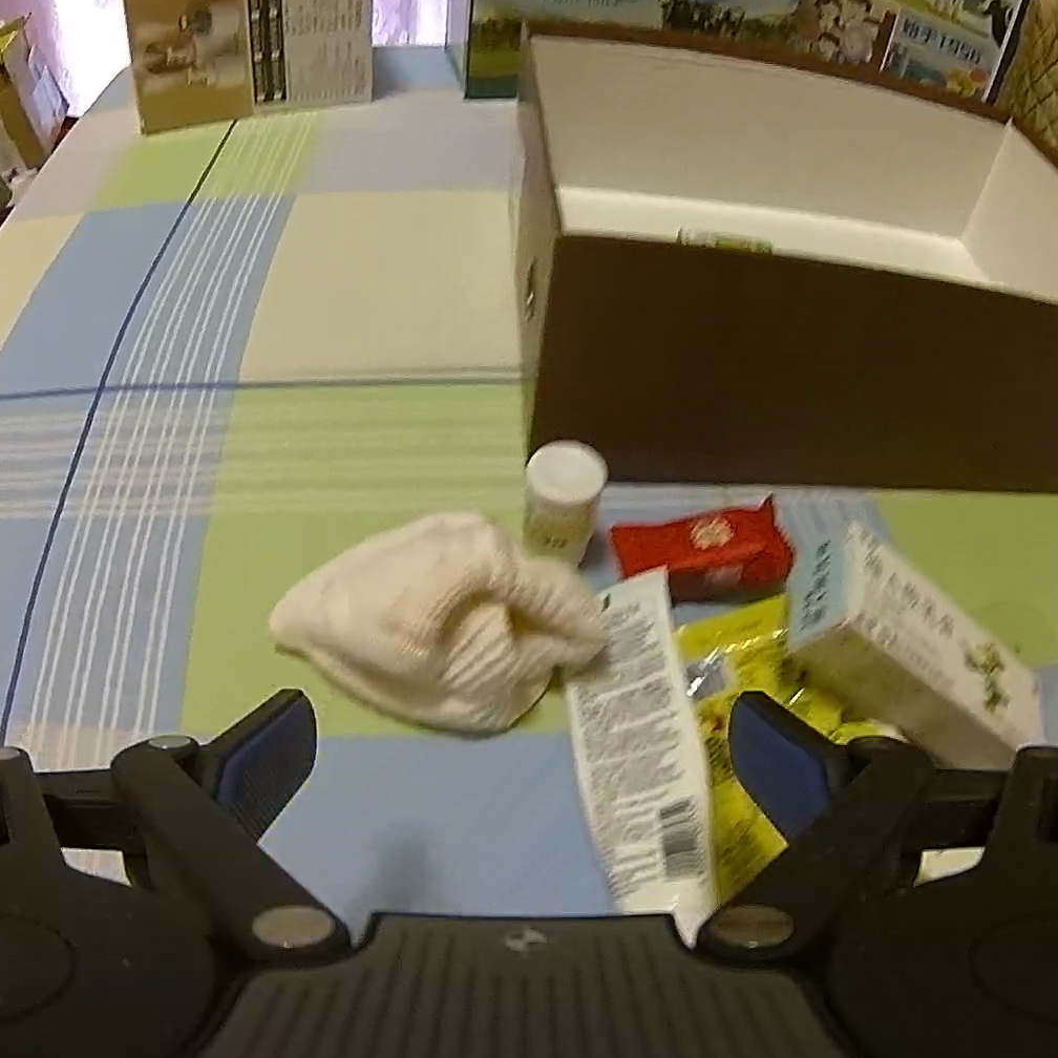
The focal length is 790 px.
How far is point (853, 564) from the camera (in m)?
0.216
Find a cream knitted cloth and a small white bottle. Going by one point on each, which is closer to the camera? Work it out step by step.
Cream knitted cloth: pixel (441, 633), depth ≈ 23.0 cm
Small white bottle: pixel (564, 502), depth ≈ 26.7 cm
Compare the depths: 23.0 < 26.7
Answer: cream knitted cloth
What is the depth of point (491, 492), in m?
0.323
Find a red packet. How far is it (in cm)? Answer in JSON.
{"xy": [702, 549], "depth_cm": 28.3}
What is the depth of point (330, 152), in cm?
48.7
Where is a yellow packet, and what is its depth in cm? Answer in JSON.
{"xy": [728, 664], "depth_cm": 25.2}
